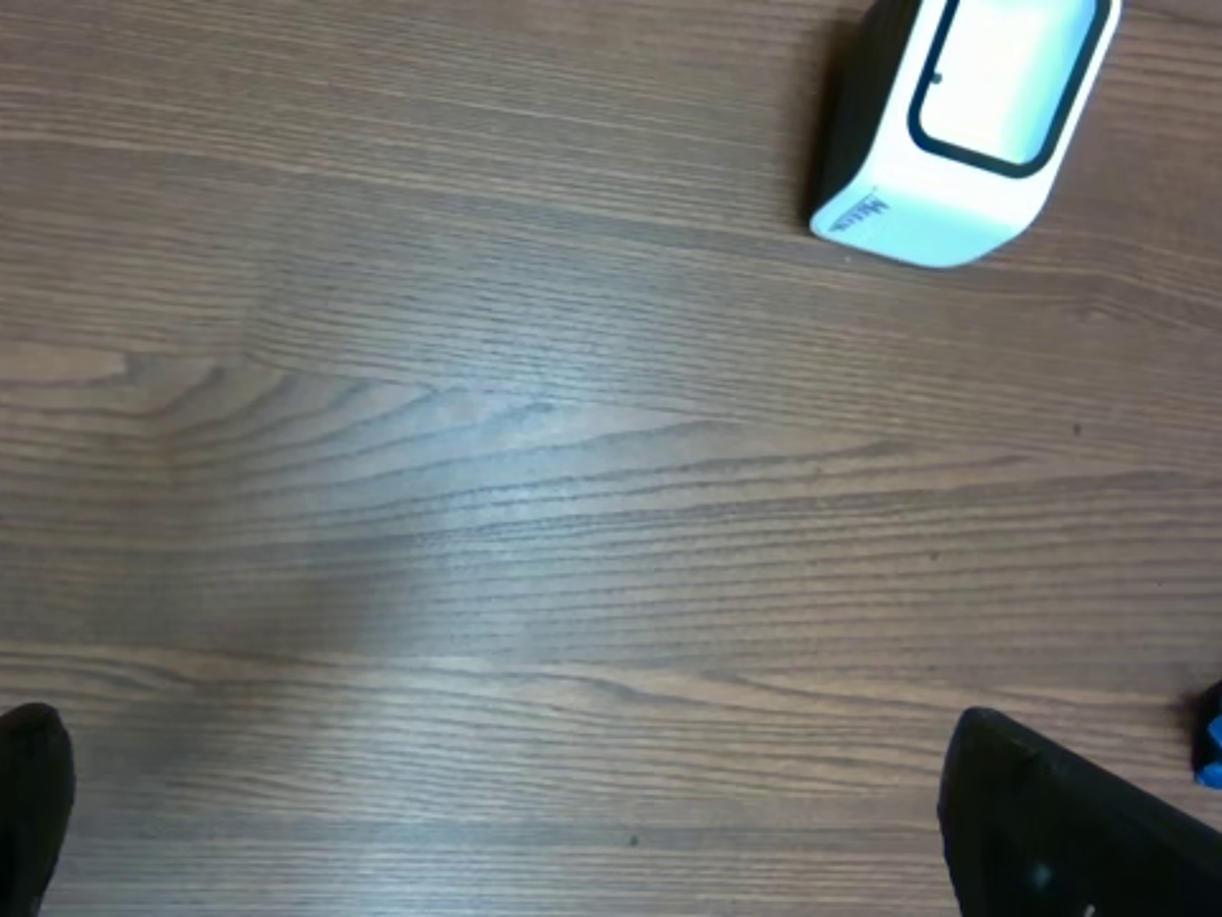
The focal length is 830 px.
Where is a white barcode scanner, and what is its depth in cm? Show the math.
Position in the image: (968, 77)
Edge pixels: (843, 84), (1064, 146)
Span in pixels = sqrt((1064 - 843)**2 + (146 - 84)**2) = 230 px
Physical span ~ 9.8 cm
Depth = focal length * physical span / span in pixels = 830 * 9.8 / 230 = 35.4 cm
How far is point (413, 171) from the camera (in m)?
0.375
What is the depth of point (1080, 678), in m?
0.431
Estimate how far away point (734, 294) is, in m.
0.402
